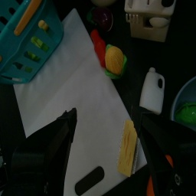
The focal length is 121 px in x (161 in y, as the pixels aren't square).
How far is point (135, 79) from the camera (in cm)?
29.0
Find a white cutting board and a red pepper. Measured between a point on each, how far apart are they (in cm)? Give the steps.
White cutting board: pixel (73, 103), depth: about 32.4 cm
Red pepper: pixel (98, 43), depth: about 29.5 cm
Gap in the image plane: about 13.1 cm
Depth gap = 32.4 - 29.5 = 2.9 cm
Straight-line distance = sqrt(gap in the image plane^2 + depth gap^2) = sqrt(13.1^2 + 2.9^2) = 13.4 cm
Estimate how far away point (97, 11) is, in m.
0.309
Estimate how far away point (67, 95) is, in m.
0.332
